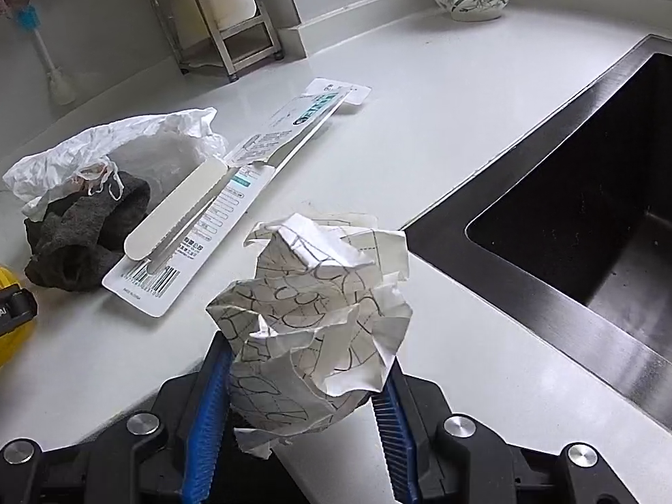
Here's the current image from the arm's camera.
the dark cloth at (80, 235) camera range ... 19.8 centimeters
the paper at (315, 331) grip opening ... 4.4 centimeters
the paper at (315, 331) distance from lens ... 9.5 centimeters
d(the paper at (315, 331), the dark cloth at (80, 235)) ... 16.0 centimeters
